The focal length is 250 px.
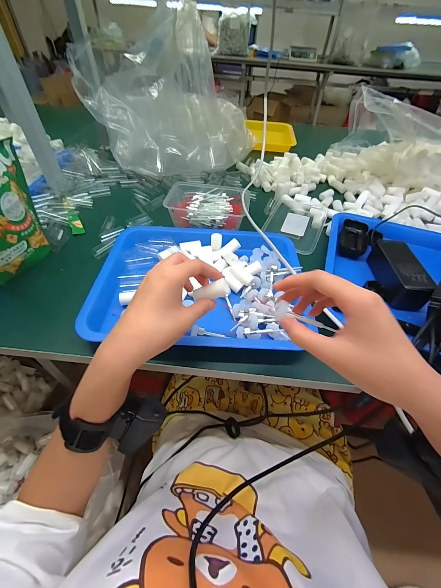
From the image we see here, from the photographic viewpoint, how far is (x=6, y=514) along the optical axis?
24.2 centimetres

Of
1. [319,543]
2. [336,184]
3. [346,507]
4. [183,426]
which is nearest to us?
[319,543]

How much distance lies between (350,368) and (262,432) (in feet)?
1.13

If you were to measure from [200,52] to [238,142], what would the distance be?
0.737 feet

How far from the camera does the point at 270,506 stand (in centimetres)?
34.1

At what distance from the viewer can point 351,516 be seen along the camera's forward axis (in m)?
0.35

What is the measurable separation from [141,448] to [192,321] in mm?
494

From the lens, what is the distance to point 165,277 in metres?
0.24

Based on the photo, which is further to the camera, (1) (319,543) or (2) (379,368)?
(1) (319,543)

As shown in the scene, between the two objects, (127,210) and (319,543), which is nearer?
(319,543)

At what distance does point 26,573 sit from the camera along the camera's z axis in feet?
0.69

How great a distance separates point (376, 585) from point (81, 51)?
1174 millimetres

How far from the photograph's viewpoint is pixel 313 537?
12.01 inches

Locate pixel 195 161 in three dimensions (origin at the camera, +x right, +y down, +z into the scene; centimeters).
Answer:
(-6.5, -34.0, 64.3)

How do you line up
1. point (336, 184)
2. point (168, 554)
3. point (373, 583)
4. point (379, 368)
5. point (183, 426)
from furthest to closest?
1. point (336, 184)
2. point (183, 426)
3. point (373, 583)
4. point (168, 554)
5. point (379, 368)

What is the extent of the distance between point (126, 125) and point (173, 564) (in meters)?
0.75

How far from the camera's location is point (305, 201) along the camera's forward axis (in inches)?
24.56

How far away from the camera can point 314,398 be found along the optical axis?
524 mm

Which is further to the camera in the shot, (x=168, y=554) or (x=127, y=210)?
(x=127, y=210)

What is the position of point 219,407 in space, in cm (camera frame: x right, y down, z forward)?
(-0.1, 23.0, 51.0)

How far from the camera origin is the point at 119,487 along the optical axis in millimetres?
591

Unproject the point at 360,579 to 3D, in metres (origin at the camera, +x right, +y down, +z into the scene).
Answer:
(0.140, 0.285, 0.251)

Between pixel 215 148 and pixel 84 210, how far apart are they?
1.189 feet
